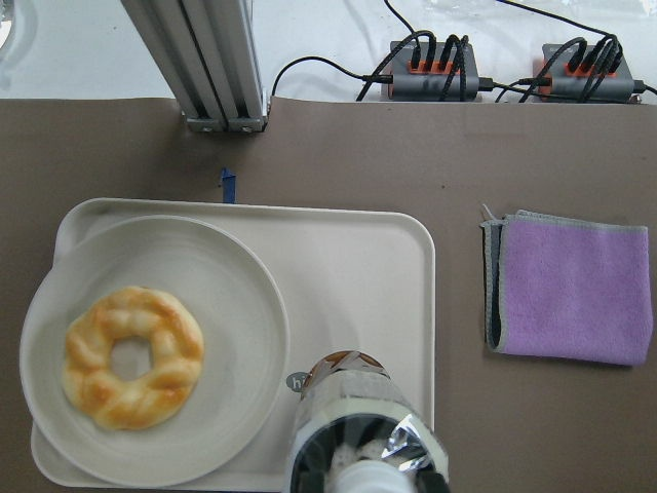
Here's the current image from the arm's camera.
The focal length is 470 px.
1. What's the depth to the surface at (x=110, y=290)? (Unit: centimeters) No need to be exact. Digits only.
38
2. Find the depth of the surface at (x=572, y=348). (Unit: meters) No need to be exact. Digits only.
0.38
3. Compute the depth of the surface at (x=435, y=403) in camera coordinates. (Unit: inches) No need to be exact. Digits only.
15
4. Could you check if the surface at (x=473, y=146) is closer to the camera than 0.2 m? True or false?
False
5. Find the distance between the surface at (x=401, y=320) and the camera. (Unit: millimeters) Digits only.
395
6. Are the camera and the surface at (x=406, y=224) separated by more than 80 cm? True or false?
False
